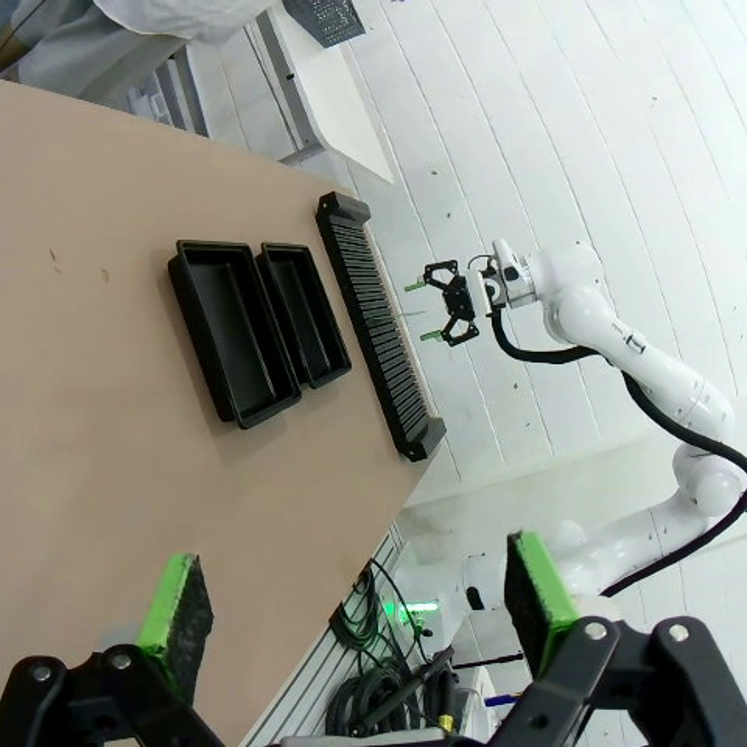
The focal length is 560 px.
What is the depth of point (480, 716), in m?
1.121
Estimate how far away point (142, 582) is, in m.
0.370
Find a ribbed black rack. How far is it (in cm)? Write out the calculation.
Pixel: (416, 431)
Edge pixels: (334, 192), (427, 456)
Size in the image = √((427 - 334)² + (456 - 192)²) = 280 px
True size ≈ 47.5 cm
Distance = focal length × true size / size in the image = 560 × 47.5 / 280 = 95.0 cm
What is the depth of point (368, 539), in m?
0.737
